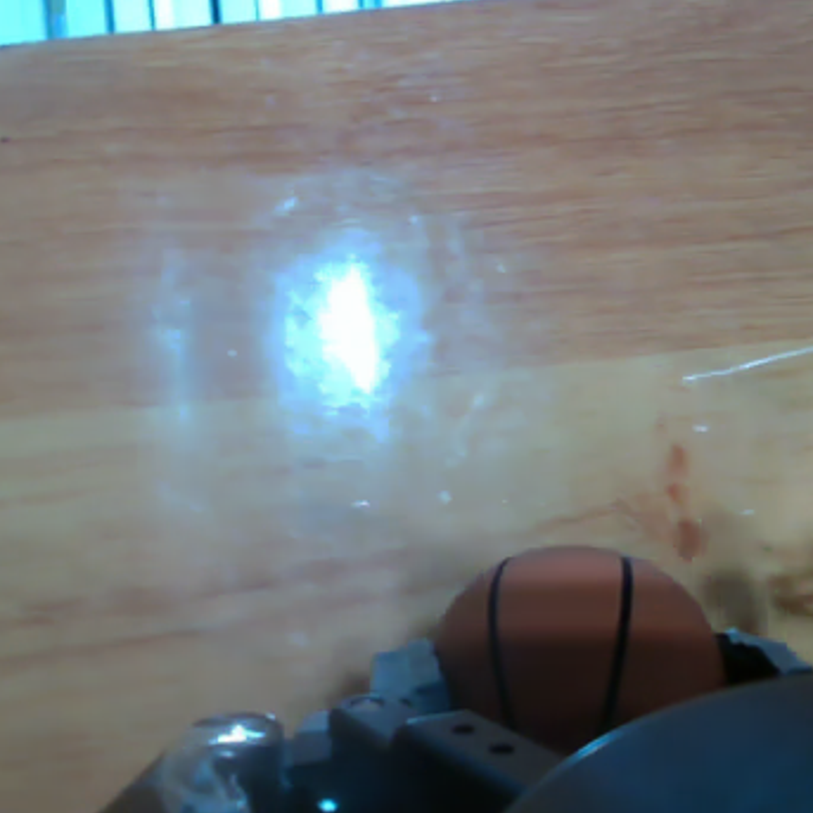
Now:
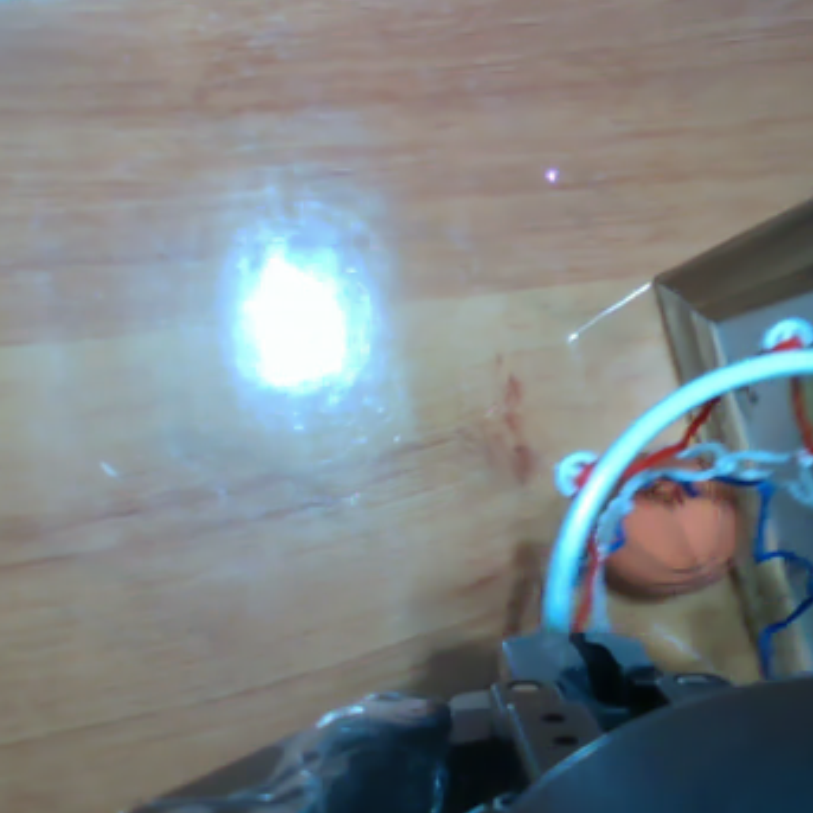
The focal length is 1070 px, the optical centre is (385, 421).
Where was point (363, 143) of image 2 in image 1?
[519, 190]
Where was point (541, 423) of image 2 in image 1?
[709, 496]
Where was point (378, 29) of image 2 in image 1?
[536, 66]
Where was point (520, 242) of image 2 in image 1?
[689, 299]
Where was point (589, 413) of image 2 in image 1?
[763, 488]
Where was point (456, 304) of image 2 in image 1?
[617, 366]
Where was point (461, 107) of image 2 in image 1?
[626, 151]
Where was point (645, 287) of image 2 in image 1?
out of view
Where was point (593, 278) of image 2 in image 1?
[770, 339]
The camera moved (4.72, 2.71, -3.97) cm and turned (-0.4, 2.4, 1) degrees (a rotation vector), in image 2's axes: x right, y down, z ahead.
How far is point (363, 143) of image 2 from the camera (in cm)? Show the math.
In image 1: (519, 190)
Lens distortion: small
Without the rotation = (519, 190) rotated by (0.4, -2.4, -1) degrees = (470, 181)
Parallax in x = 470 - 363 = 107 px
Pixels from centre = 470 - 385 = 85 px
Depth = (focal length * move right - pixels from centre * move ahead) / parallax = (1070 * 4.72 - 85 * (-3.97)) / 107 = (5050.4 - (-337.45)) / 107 = 5387.85 / 107 = 50.4 cm
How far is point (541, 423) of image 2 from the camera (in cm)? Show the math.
In image 1: (709, 496)
Lens distortion: small
Without the rotation = (709, 496) rotated by (0.4, -2.4, -1) degrees = (662, 482)
Parallax in x = 662 - 541 = 121 px
Pixels from centre = 662 - 385 = 277 px
Depth = (focal length * move right - pixels from centre * move ahead) / parallax = (1070 * 4.72 - 277 * (-3.97)) / 121 = (5050.4 - (-1099.69)) / 121 = 6150.09 / 121 = 50.8 cm
